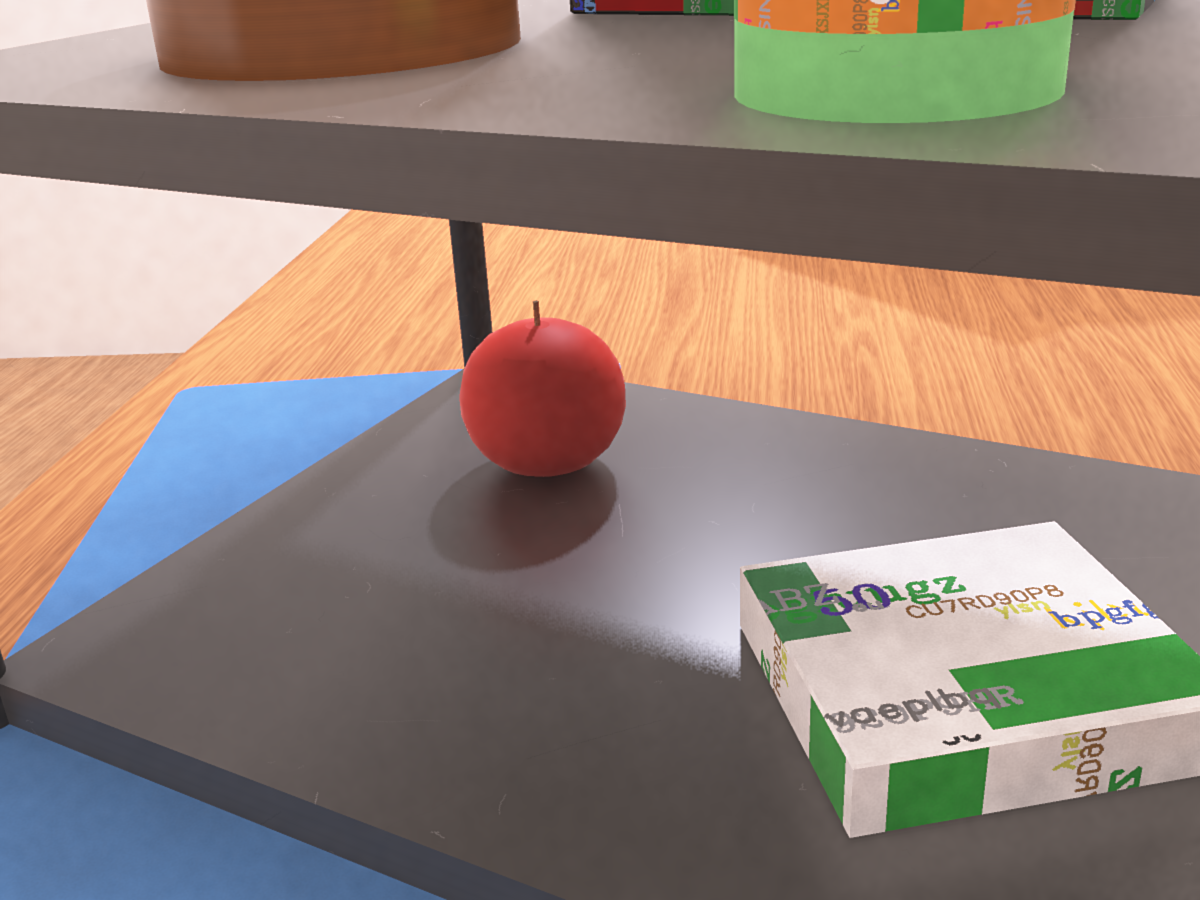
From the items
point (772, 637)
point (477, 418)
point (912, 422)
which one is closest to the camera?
point (772, 637)

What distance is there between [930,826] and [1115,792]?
53mm

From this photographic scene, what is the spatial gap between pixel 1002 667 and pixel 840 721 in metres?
0.053

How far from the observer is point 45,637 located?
1.401 ft

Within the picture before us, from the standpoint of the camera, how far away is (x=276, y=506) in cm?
50.6

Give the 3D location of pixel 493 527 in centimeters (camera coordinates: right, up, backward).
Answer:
(-4.2, -3.0, -48.1)

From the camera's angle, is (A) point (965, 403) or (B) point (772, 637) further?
(A) point (965, 403)

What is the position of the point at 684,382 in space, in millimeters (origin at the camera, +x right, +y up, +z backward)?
(45, 36, -652)

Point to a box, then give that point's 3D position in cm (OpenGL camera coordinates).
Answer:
(971,675), at (10.3, -6.3, -34.2)

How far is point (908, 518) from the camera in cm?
47.1

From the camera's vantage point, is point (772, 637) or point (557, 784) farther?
point (772, 637)

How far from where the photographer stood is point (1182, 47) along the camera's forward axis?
27.2cm

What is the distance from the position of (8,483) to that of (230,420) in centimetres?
187.9

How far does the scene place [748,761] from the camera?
35.1cm

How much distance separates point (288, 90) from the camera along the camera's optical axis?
0.921ft

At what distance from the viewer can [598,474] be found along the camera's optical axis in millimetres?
517

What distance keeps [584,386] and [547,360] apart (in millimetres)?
18

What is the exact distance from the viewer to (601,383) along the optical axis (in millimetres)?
489
